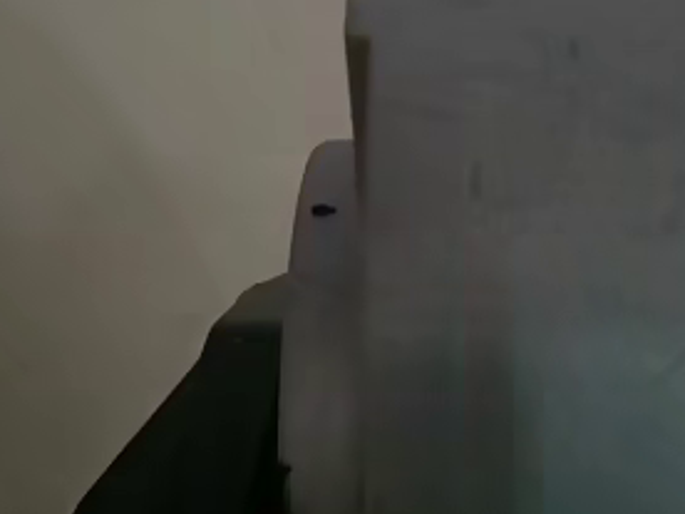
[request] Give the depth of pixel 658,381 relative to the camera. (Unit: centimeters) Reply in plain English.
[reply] The photo places pixel 658,381 at a depth of 5.6 centimetres.
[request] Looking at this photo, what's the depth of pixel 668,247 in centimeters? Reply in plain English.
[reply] The distance from the camera to pixel 668,247 comes out to 5.9 centimetres.
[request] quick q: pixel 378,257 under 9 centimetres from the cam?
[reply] Yes.
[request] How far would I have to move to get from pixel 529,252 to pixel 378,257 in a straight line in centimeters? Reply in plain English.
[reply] The distance from pixel 529,252 to pixel 378,257 is 0.9 centimetres.
